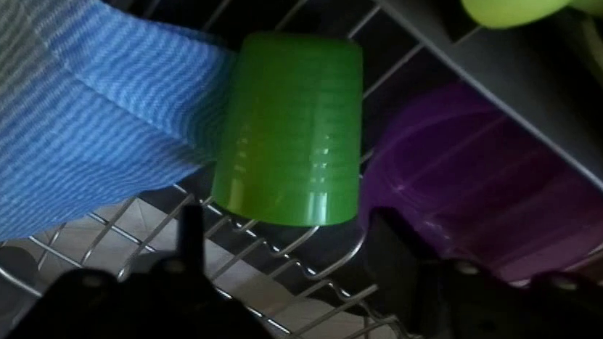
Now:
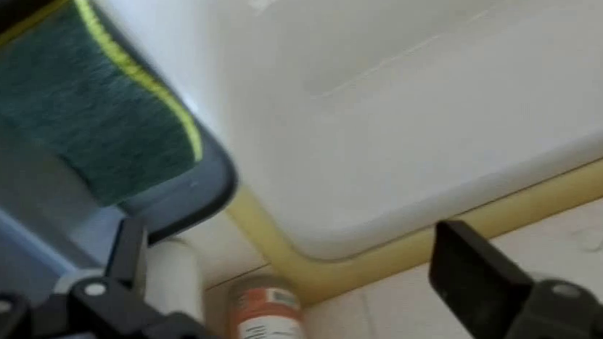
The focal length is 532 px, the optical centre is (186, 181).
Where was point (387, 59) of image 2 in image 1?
out of view
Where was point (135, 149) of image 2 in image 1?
out of view
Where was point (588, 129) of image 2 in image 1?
out of view
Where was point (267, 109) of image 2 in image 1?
out of view
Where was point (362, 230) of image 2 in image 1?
out of view
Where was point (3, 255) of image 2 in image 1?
out of view
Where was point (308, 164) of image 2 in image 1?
out of view
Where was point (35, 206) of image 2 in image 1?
out of view
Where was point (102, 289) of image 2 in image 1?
on the gripper
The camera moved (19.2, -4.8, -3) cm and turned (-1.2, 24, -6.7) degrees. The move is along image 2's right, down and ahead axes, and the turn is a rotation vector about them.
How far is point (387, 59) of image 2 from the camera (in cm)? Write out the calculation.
Match in image 1: out of view, so can't triangulate
Estimated depth ≈ 52.0 cm
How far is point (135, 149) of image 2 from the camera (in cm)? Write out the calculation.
Match in image 1: out of view, so can't triangulate
Estimated depth ≈ 30.1 cm
